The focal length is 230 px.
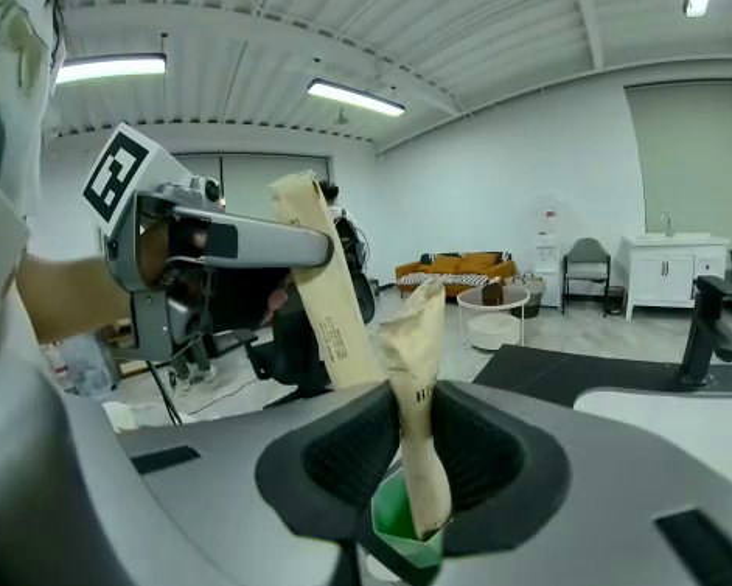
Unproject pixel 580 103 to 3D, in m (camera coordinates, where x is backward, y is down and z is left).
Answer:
(-1.598, -2.380, -2.615)

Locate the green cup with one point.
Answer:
(392, 519)

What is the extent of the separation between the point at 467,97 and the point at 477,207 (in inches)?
70.26

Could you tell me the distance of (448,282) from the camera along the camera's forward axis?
3.345 meters

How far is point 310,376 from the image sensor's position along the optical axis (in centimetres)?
134.9

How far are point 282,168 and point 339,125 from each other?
1.267 meters

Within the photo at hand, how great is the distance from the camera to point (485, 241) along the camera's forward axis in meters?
3.318

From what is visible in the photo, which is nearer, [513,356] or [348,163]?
[513,356]

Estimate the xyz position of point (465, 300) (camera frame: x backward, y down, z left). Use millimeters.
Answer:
(-2047, 87, -913)

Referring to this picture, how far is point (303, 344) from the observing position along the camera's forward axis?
1.334 metres

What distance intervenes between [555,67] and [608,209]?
1998 mm

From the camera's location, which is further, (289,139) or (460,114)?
(289,139)

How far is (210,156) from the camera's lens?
10.386 feet

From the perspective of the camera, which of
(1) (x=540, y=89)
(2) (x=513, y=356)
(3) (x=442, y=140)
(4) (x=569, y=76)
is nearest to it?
(2) (x=513, y=356)

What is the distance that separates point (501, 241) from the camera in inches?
122.43

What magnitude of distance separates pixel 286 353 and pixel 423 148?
405.3 cm

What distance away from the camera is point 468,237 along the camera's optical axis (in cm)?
353.2

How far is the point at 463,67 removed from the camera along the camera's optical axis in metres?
1.973
